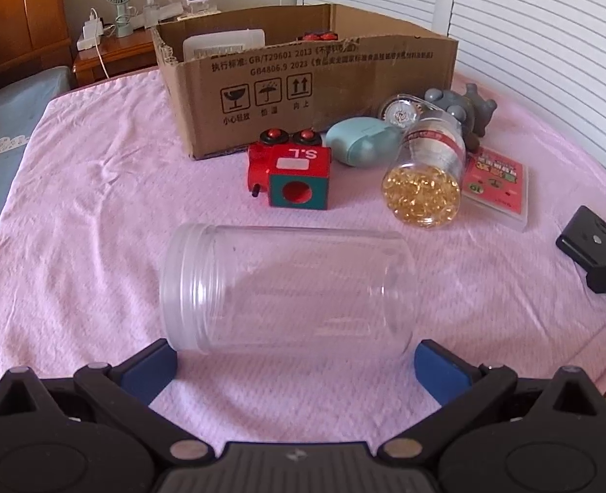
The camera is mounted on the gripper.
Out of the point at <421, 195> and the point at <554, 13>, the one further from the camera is the point at <554, 13>.
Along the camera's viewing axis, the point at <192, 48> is 312 mm out.
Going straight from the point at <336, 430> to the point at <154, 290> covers 110 mm.
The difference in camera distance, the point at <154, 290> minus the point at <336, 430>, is 46 mm.
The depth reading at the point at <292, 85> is 242 mm.
